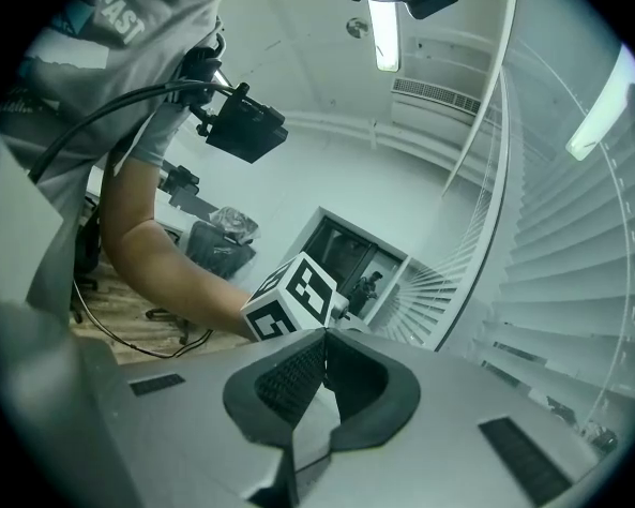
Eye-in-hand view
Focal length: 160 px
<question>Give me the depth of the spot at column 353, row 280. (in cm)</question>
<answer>Somewhere near 197.9 cm.</answer>
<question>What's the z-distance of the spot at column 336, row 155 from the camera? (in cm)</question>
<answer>Roughly 218.9 cm.</answer>
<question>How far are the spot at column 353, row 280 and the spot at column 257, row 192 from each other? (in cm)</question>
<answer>It comes to 206.7 cm.</answer>
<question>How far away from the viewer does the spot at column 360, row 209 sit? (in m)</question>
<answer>Roughly 1.867 m from the viewpoint.</answer>
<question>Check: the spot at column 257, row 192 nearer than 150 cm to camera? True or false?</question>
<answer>False.</answer>
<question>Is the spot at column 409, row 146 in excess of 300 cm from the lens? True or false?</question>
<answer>False.</answer>
